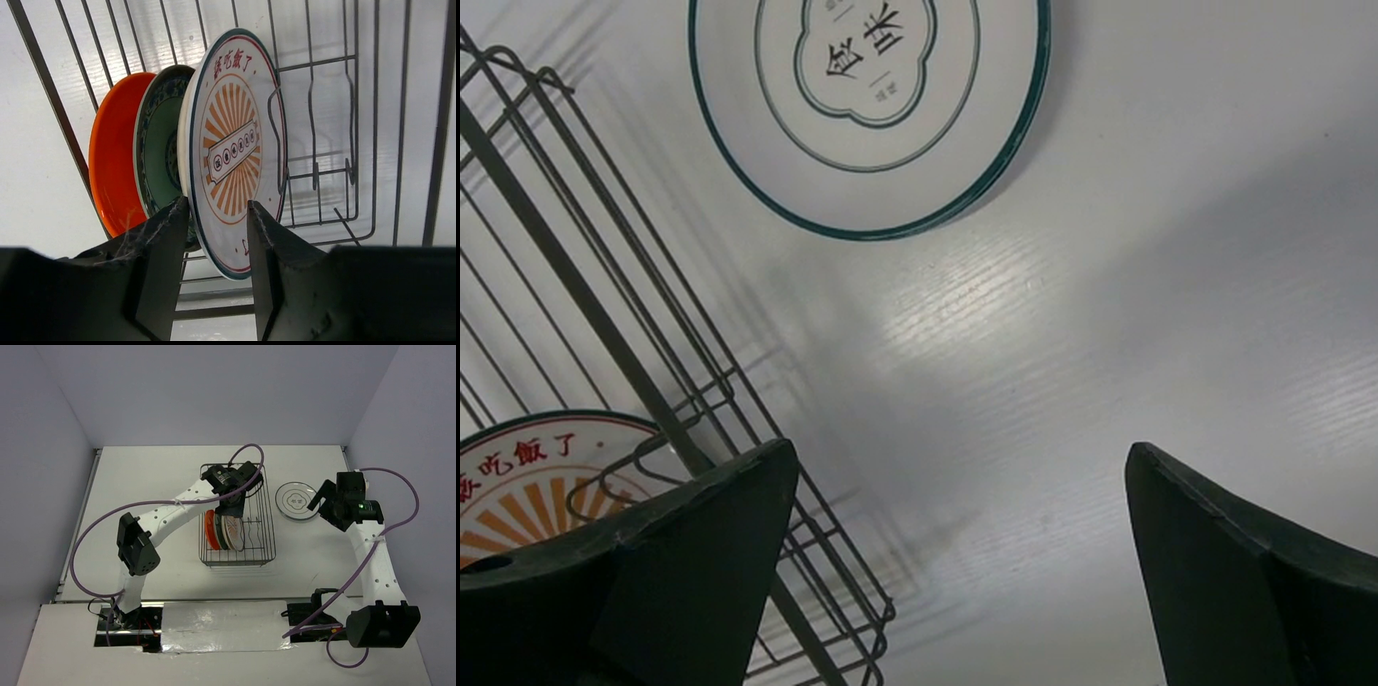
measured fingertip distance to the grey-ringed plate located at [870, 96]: 23.3 cm
